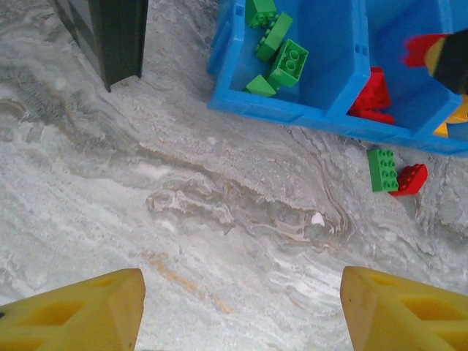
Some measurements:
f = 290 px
Operator: which way must the green lego at 381,159 travel sideways to end up centred in the photo?
1) left
2) right
Robot: 1
Operator: Which direction, right or left, takes the gripper farther from the green brick at 288,66?
1) right
2) left
Robot: 2
Operator: Compared with the green brick at 288,66, which side is the red lego at 412,179 on in the image, left or right?
1) right
2) left
Robot: 1
Operator: which way does the red lego at 412,179 move in the image to get to the green brick at 288,66, up or down?
1) down
2) up
Robot: 2
